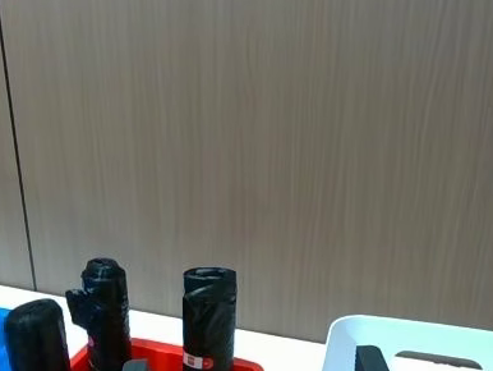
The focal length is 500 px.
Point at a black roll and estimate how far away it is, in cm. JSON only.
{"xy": [208, 305], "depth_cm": 41.3}
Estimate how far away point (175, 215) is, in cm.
64.0
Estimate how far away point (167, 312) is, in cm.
68.8
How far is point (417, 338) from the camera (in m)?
0.45
